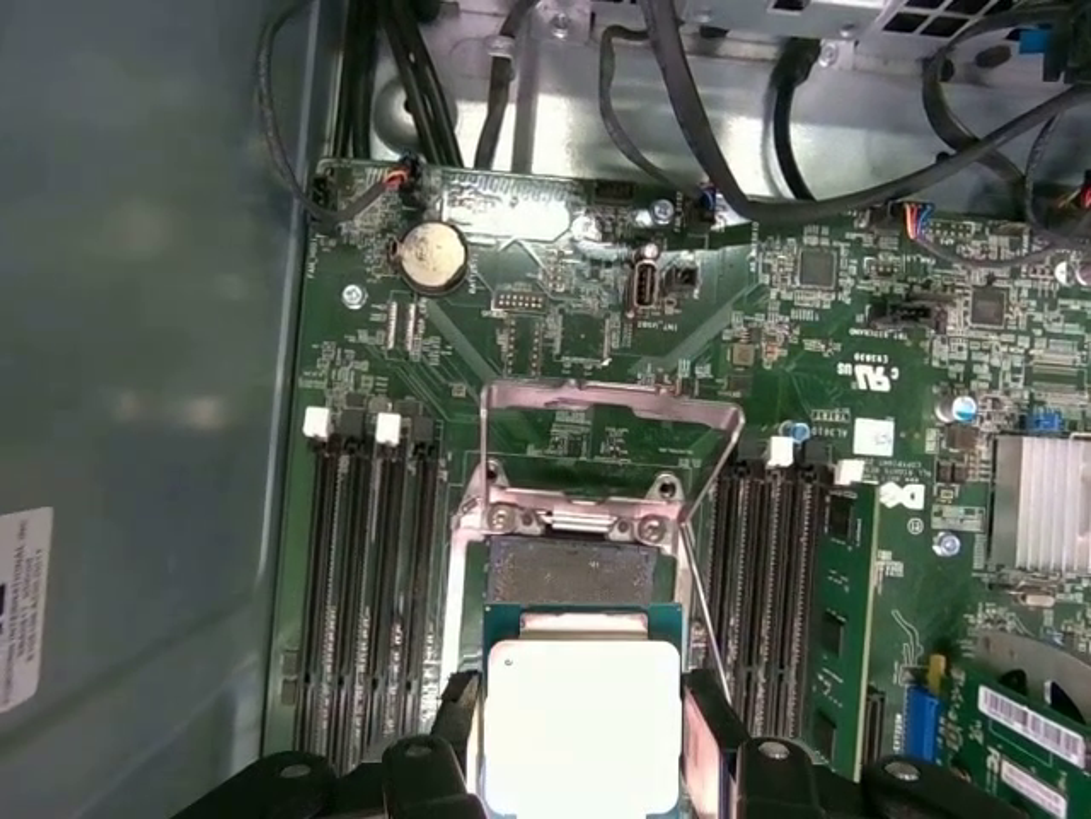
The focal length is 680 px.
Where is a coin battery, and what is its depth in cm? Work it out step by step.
Position in the image: (430, 256)
Edges: (408, 282), (460, 230)
Size in pixels = sqrt((460 - 408)^2 + (282 - 230)^2) = 74 px
Actual size ≈ 2.3 cm
Depth = focal length * actual size / size in pixels = 680 * 2.3 / 74 = 21.1 cm
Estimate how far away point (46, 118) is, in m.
0.10
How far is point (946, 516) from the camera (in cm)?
21.8
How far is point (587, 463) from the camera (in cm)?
21.4
